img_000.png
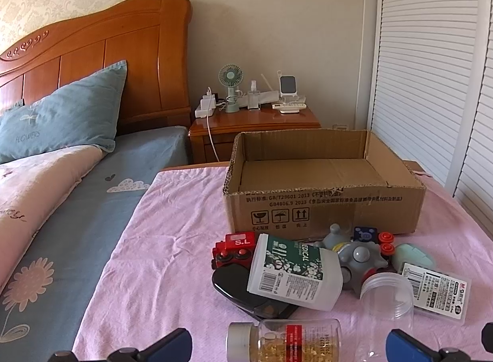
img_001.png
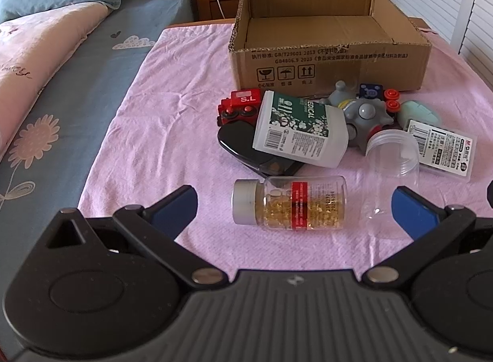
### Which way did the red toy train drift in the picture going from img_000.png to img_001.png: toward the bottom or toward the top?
toward the top

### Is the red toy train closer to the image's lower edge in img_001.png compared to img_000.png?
no

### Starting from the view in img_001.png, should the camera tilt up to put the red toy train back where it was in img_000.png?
yes

